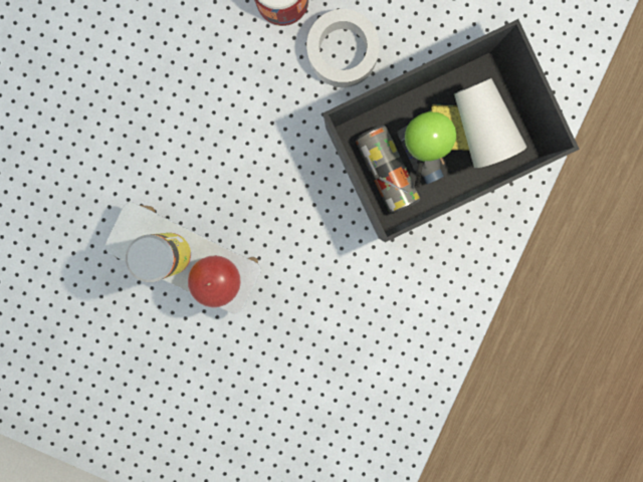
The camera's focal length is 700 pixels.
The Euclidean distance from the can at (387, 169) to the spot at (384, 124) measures 4 inches.
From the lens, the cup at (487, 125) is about 38 inches away.
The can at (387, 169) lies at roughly 42 inches from the camera.
